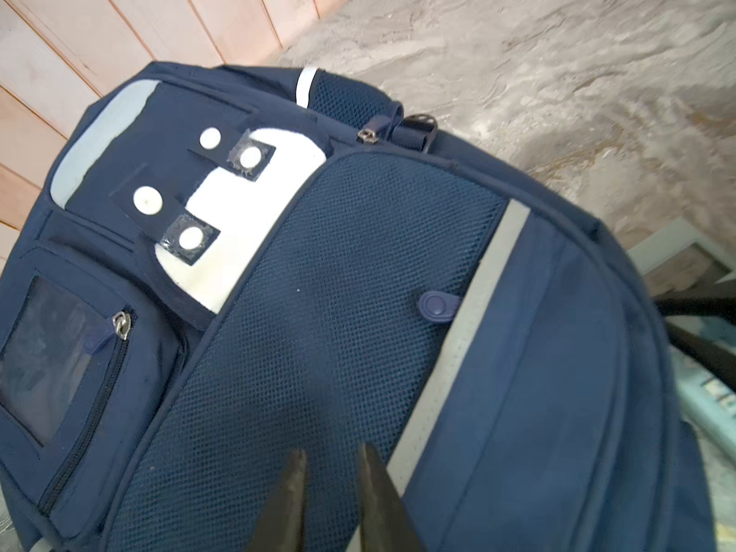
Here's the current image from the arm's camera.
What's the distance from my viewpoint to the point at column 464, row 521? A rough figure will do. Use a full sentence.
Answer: From the lens, the point at column 464, row 521 is about 11 centimeters away.
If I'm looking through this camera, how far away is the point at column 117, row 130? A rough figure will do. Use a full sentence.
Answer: The z-distance from the camera to the point at column 117, row 130 is 20 centimeters.
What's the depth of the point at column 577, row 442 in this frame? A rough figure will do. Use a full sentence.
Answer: Seen from the camera, the point at column 577, row 442 lies at a depth of 12 centimeters.
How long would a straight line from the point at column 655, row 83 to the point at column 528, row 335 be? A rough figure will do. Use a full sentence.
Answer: The estimated distance from the point at column 528, row 335 to the point at column 655, row 83 is 28 centimeters.
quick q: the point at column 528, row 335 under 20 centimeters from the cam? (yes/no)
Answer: Yes
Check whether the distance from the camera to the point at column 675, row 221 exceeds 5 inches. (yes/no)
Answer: Yes
